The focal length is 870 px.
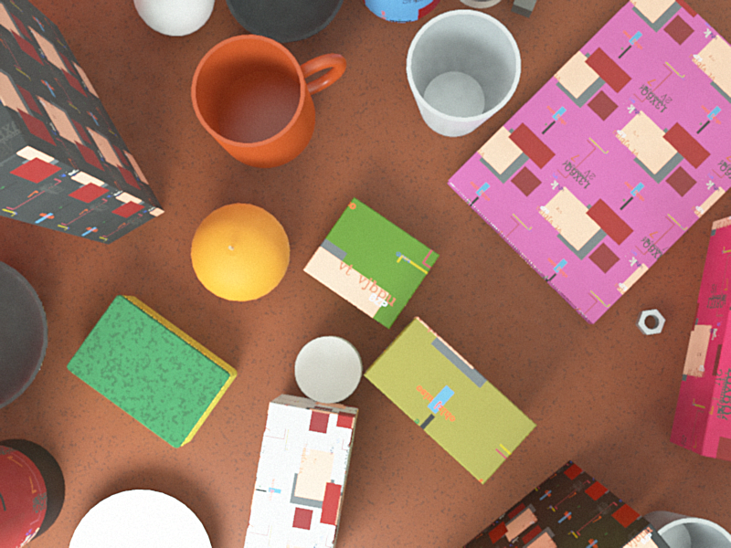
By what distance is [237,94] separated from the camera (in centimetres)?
75.2

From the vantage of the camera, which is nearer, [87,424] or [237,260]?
[237,260]

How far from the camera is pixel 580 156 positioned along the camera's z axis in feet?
2.385

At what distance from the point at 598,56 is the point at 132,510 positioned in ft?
1.789

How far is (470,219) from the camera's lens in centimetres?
74.4

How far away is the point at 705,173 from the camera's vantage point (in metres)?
0.723

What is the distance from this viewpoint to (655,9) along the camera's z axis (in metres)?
0.731

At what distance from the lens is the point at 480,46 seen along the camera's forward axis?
2.252 ft

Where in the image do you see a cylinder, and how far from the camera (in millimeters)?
(328,369), 712 millimeters

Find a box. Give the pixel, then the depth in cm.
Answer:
(450,399), 66.1 cm

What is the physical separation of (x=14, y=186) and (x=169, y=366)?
235mm

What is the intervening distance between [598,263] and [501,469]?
190 mm

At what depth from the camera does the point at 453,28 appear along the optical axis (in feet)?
2.184

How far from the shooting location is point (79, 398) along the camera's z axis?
0.746m

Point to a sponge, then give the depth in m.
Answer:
(152, 370), 0.707 m

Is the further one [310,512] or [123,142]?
[123,142]

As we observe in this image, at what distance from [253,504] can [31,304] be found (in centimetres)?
25.8

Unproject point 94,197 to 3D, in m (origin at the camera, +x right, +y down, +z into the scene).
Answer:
(-0.191, -0.054, 0.614)

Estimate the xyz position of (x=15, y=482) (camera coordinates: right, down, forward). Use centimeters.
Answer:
(-26.4, 15.8, 65.9)

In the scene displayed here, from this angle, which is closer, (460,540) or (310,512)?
(310,512)
